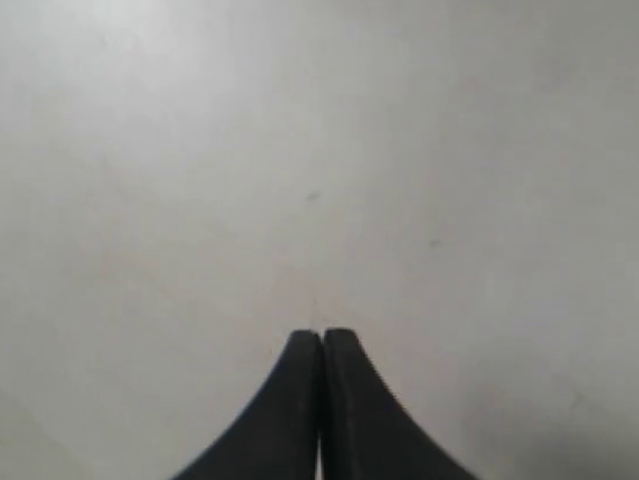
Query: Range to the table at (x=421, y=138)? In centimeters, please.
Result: 16.7 centimeters.
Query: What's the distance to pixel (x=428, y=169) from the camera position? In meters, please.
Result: 0.166 meters.
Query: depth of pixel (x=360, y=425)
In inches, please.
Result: 3.2 inches.
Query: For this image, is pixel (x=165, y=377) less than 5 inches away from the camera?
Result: No.
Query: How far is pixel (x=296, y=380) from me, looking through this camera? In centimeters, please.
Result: 9.4 centimeters.
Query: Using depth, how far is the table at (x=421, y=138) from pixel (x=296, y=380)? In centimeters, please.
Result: 9.6 centimeters.
